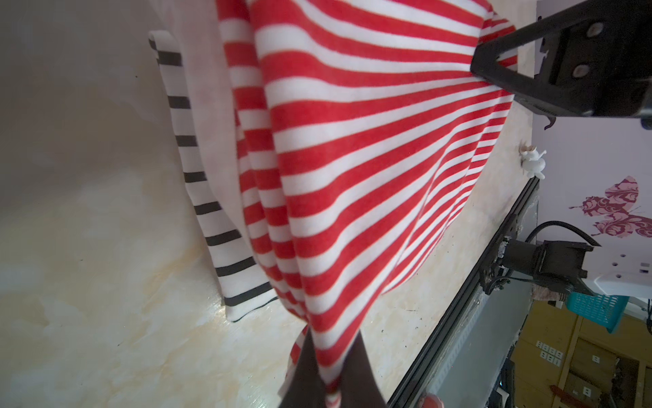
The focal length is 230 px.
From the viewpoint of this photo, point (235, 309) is 0.174 m away.
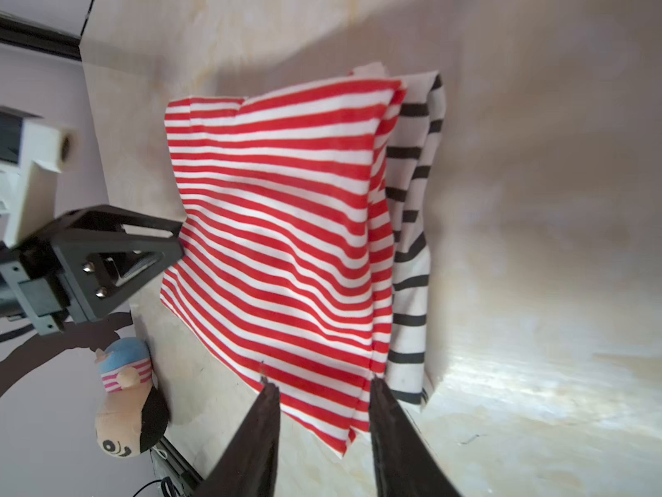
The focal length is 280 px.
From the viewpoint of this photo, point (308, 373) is 0.163 m away.
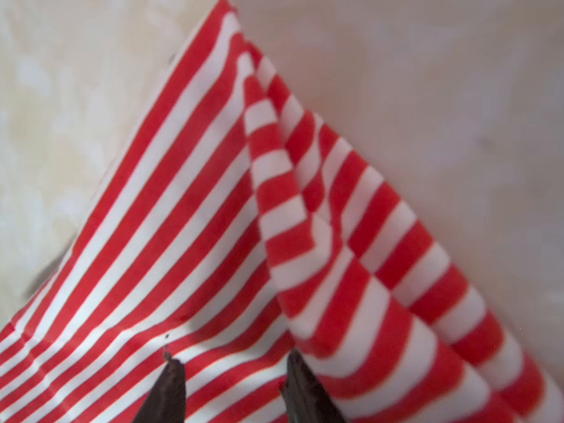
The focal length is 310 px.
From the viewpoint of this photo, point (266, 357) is 0.105 m away.
